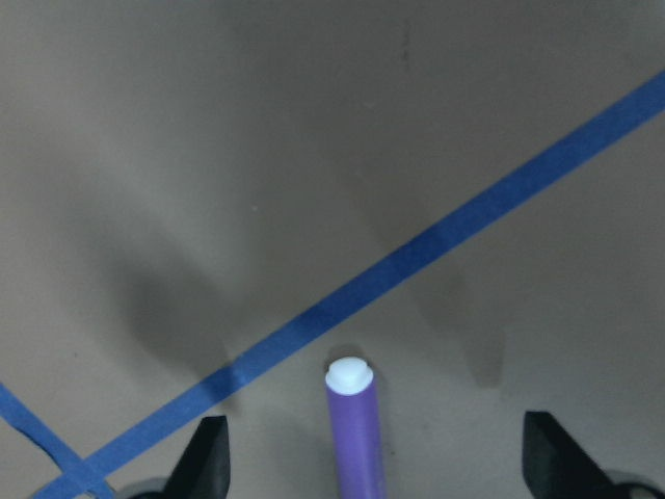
[request] Depth reading at pixel x=401, y=85?
A. 5 in B. 11 in
[reply] A
[request] Pixel x=586, y=78: less than 9 in from camera?
A. Yes B. No
[reply] A
[request] Is distance camera to pixel x=314, y=60 smaller than 10 in?
A. Yes B. No
[reply] A
[request] Please estimate how far pixel x=586, y=78 lies from pixel x=564, y=260.
A. 3 in B. 2 in C. 5 in
[reply] B
